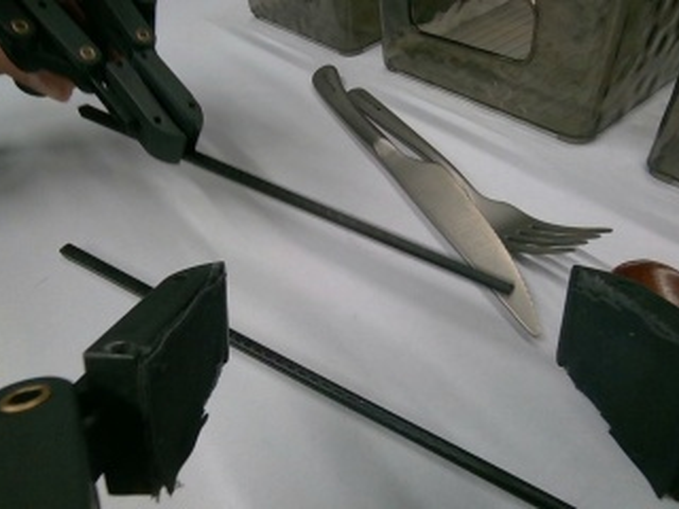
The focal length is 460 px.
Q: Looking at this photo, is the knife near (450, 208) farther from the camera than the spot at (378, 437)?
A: Yes.
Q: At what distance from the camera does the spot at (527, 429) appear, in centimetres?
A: 13.4 cm.
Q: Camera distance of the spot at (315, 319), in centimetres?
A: 17.5 cm.
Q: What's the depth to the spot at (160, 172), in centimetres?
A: 26.6 cm.
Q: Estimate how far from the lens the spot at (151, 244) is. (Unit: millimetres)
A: 222 mm.
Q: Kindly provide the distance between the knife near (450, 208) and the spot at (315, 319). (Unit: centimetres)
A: 7.5 cm.
